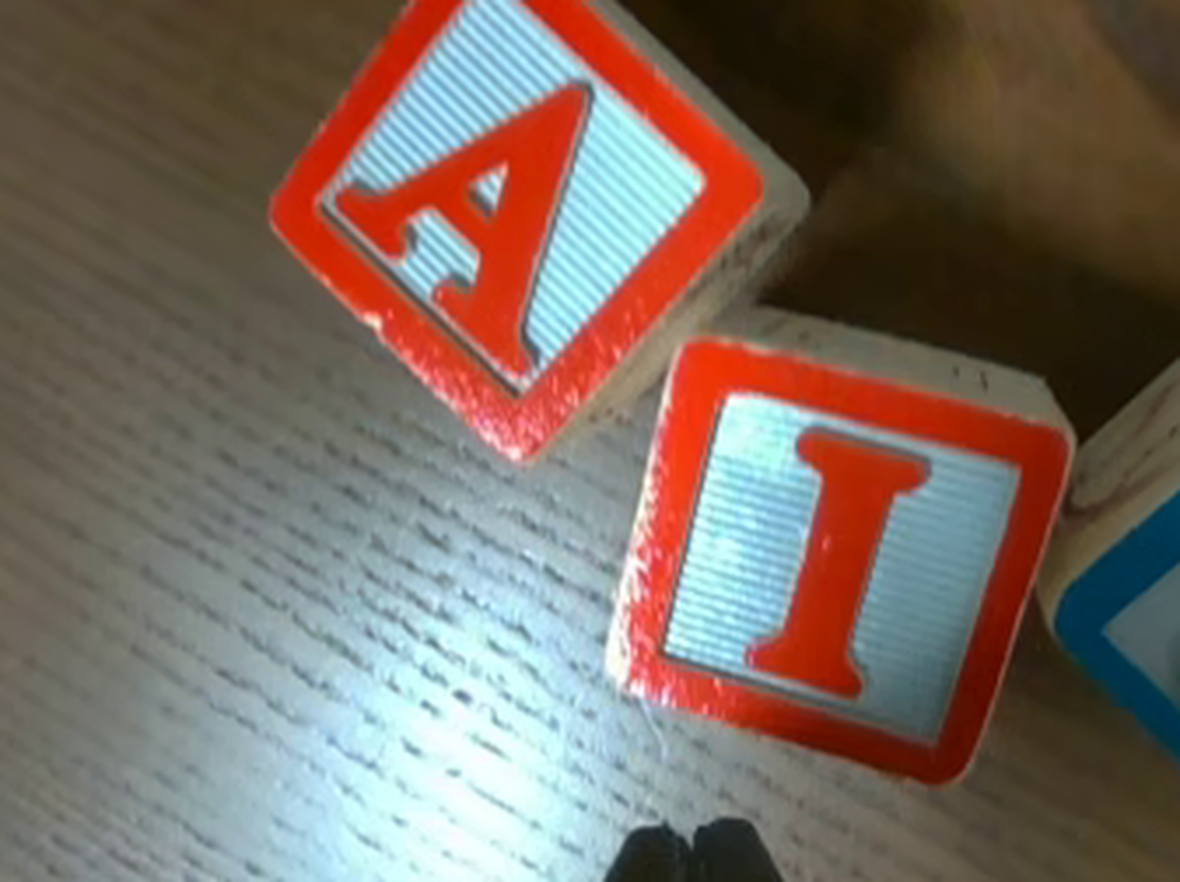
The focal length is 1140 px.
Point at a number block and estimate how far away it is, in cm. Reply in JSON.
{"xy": [863, 449], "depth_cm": 8.3}
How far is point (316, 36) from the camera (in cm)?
11.7
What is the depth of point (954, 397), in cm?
8.2
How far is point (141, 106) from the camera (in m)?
0.123
